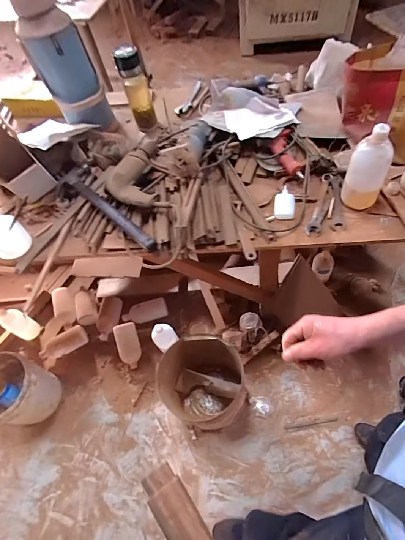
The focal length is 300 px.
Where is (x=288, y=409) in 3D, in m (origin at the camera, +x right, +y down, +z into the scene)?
(0.360, 0.584, 1.163)

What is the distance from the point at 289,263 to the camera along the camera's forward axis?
136.6 cm

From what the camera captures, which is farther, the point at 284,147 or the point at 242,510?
the point at 242,510

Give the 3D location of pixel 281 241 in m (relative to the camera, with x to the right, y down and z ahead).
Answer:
(0.218, -0.071, 0.798)

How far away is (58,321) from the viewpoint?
1.487 metres

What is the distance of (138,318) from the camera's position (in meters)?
1.448

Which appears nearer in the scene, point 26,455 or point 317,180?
point 317,180

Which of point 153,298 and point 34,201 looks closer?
point 34,201

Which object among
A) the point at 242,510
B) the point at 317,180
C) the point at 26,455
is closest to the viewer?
the point at 317,180

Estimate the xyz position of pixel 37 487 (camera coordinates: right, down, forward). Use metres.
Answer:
(-0.646, 0.864, 1.177)

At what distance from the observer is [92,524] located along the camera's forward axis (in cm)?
107.9

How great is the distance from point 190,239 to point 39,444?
44.86 inches

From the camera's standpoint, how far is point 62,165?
1005mm

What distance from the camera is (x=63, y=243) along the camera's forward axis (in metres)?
0.858

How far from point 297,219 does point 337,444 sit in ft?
2.908

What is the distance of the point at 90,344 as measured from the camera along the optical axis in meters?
1.442

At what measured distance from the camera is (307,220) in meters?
0.831

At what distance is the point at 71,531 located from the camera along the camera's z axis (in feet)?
3.532

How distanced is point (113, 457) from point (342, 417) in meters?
0.944

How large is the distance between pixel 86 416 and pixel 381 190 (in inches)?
55.18

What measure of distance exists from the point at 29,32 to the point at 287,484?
1.602 metres

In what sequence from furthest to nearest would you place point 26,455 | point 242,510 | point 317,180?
point 26,455, point 242,510, point 317,180

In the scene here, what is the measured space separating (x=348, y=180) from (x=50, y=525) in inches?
61.04
